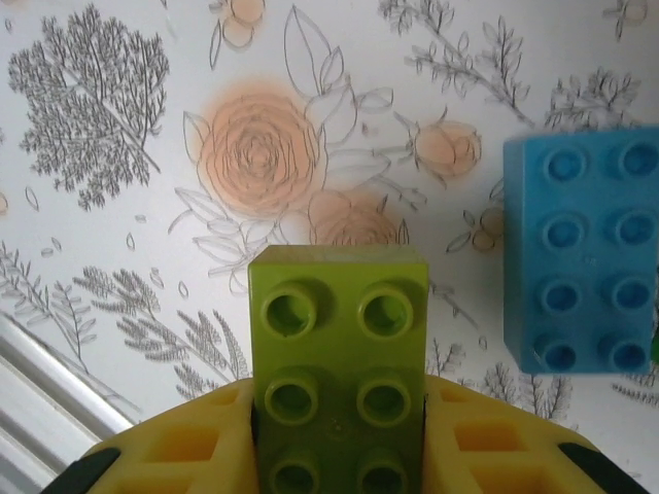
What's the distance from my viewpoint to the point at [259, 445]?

7.6 cm.

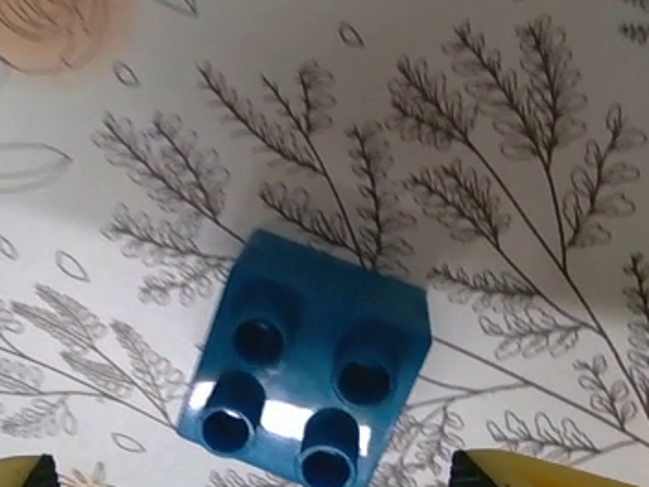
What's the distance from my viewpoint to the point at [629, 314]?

12.3 cm.

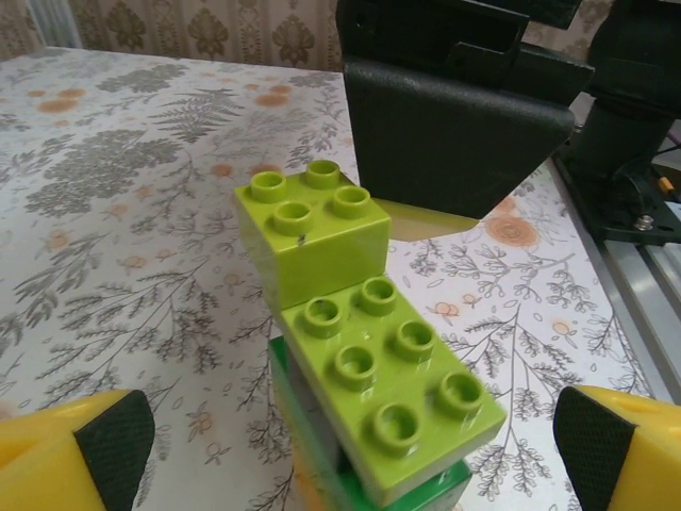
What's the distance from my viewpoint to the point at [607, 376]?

21.9 cm.

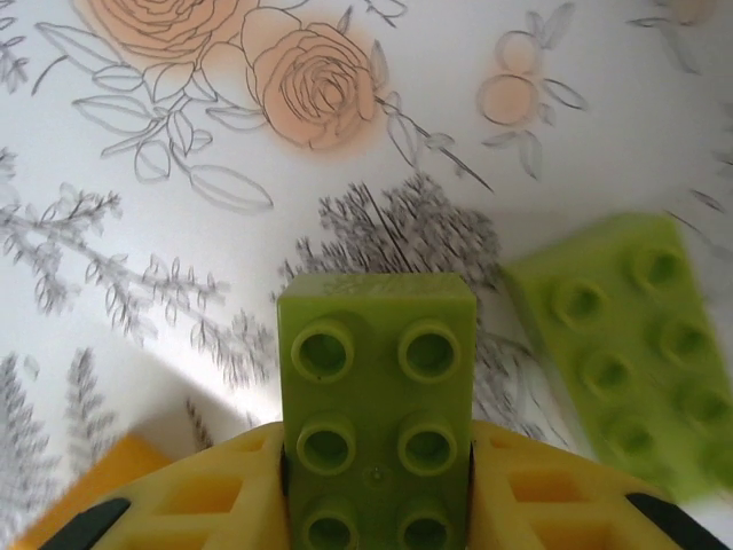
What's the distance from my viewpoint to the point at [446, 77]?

9.9 cm.

